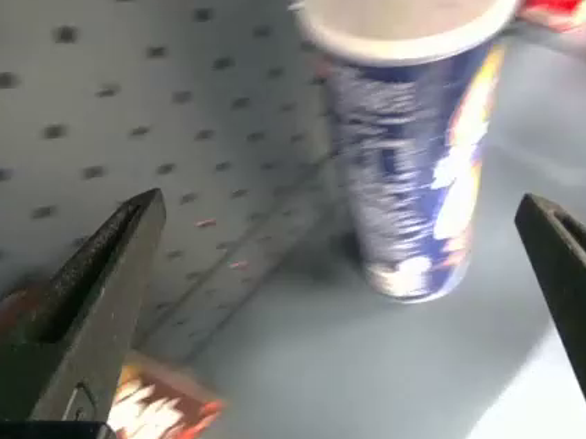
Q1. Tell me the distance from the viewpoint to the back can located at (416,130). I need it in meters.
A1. 0.166 m.

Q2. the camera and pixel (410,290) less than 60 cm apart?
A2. Yes.

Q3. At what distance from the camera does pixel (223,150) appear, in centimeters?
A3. 23.6 cm.

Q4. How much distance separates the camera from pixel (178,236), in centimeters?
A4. 24.6 cm.

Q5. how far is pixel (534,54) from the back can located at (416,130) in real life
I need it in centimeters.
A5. 30.0 cm.

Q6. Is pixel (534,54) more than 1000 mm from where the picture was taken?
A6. No.

